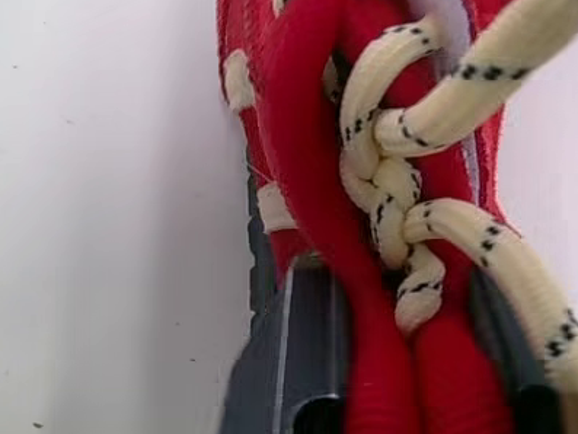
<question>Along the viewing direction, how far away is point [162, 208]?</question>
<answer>130 mm</answer>
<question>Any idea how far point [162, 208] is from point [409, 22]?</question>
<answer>76 mm</answer>
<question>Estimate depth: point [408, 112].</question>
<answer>65 mm</answer>
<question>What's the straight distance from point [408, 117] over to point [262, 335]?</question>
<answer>31 mm</answer>
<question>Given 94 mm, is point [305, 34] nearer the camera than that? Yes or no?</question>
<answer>Yes</answer>
